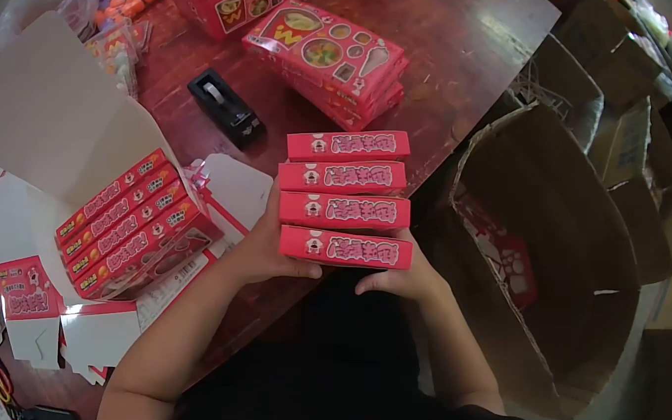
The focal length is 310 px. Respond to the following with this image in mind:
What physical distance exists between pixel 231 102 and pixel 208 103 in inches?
1.81

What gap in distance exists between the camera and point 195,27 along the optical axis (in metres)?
0.578

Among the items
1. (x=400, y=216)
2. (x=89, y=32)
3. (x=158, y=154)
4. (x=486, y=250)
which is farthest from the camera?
(x=486, y=250)

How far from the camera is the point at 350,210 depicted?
0.279m

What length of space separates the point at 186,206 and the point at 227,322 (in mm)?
207

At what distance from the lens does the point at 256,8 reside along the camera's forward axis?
0.560 meters

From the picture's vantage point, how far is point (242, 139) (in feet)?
1.655

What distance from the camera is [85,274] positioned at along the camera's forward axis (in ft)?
0.938

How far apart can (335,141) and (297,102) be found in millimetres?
293

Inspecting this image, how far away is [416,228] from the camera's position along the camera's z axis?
0.618 meters

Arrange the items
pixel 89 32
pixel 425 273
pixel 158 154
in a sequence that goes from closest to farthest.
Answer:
pixel 158 154
pixel 425 273
pixel 89 32

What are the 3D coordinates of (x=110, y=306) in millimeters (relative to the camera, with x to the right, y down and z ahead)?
(-373, 164, 390)

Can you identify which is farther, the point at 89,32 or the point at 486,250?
the point at 486,250

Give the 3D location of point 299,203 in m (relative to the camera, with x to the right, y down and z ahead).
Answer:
(-0.034, -0.006, 0.279)

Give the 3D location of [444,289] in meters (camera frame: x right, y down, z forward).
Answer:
(0.155, 0.107, 0.398)

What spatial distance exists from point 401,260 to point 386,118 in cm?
33.9

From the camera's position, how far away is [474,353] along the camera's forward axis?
1.203ft

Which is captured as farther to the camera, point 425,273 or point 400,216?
point 425,273

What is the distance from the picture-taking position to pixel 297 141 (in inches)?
11.52

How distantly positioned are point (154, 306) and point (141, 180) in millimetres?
211

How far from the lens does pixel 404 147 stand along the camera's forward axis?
29.9 centimetres

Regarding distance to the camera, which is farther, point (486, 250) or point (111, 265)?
point (486, 250)

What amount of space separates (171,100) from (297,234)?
1.527 ft
